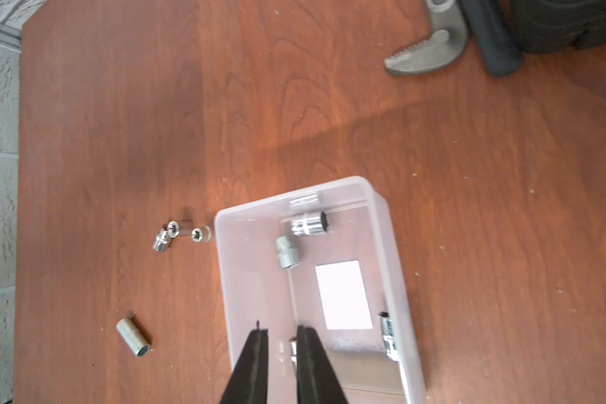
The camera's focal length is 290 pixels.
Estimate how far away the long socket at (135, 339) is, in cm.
35.2
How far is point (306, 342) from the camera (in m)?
0.085
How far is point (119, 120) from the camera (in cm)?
39.6
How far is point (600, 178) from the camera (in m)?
0.156
